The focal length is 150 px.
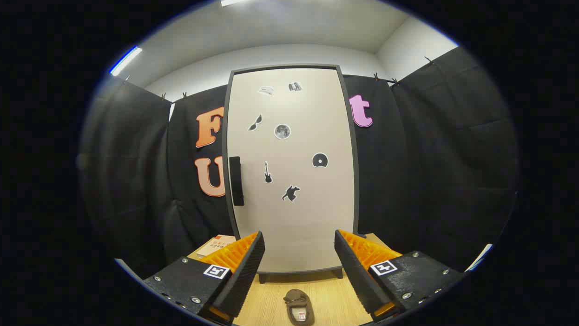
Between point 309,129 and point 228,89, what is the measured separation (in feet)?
1.032

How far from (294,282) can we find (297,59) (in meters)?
1.751

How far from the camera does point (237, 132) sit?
1.356 feet

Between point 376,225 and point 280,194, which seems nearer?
point 280,194

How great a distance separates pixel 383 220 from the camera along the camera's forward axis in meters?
0.877

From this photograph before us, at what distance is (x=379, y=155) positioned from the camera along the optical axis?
3.006 ft

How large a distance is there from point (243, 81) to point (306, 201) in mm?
480

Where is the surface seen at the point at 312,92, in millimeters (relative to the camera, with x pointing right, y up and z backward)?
(66, 248, -416)

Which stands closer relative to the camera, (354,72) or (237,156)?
(237,156)

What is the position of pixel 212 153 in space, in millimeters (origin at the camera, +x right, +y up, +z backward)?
(-580, 86, -1039)

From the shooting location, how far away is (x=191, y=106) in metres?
1.102

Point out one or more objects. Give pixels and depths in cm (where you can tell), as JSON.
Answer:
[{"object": "floor", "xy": [329, 299]}, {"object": "shoe cabinet", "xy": [292, 169], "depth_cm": 40.4}, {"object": "handle", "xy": [235, 181], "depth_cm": 37.4}, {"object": "booth wall", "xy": [413, 173], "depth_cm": 84.0}]

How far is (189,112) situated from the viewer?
1097mm

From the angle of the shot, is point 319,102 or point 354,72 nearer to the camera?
point 319,102

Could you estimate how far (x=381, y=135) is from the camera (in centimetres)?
91.9

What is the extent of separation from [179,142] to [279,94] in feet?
3.763

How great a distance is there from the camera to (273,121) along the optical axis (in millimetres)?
412

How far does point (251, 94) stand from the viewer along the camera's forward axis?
421 millimetres
